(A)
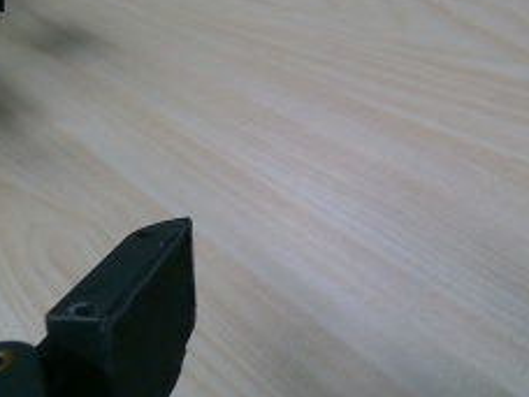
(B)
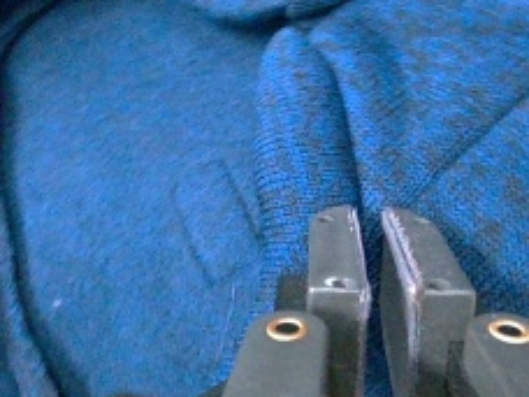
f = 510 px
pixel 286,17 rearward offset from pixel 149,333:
4 cm
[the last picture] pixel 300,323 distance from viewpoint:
7 cm
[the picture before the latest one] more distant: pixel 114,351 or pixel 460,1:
Pixel 460,1
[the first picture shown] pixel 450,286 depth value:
14 cm
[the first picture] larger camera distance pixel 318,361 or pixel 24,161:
Pixel 24,161
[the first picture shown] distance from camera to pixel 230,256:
16 cm
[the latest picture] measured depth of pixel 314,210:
10 cm
